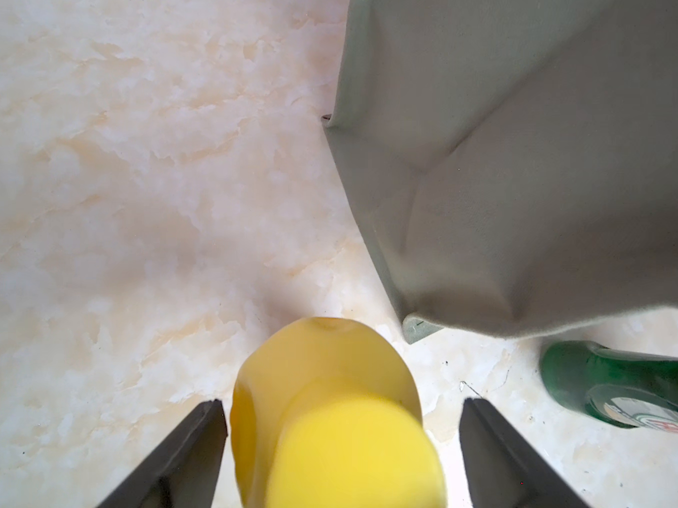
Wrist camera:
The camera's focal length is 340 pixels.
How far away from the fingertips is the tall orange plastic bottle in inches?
2.0 inches away.
